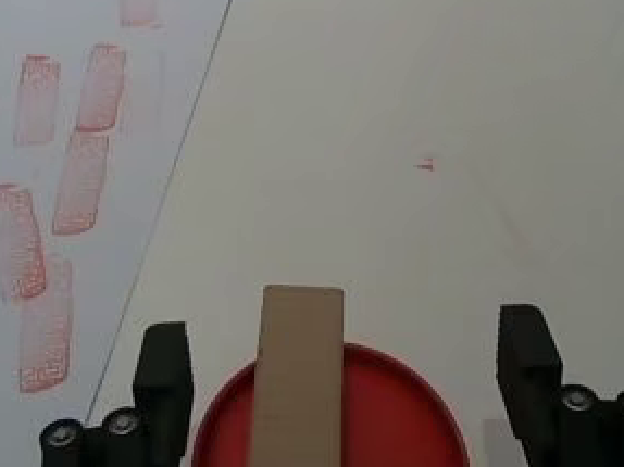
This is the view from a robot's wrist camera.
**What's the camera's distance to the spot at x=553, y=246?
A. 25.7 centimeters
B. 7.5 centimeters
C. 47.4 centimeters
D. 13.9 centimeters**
A.

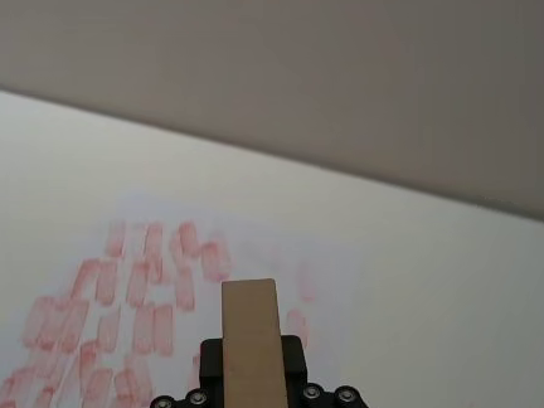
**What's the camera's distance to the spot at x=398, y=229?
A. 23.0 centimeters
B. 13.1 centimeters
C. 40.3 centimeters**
C.

